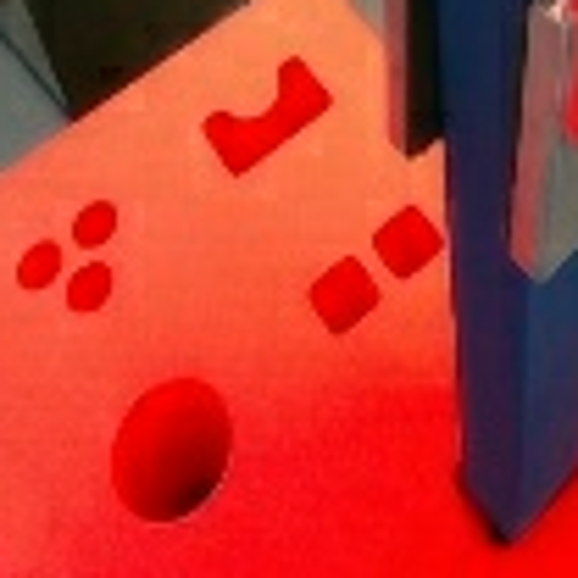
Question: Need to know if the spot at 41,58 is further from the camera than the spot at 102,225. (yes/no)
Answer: Yes.

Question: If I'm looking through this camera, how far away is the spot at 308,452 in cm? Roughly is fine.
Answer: Roughly 25 cm.

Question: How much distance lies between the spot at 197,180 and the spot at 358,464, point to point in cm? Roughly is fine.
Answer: Roughly 10 cm.

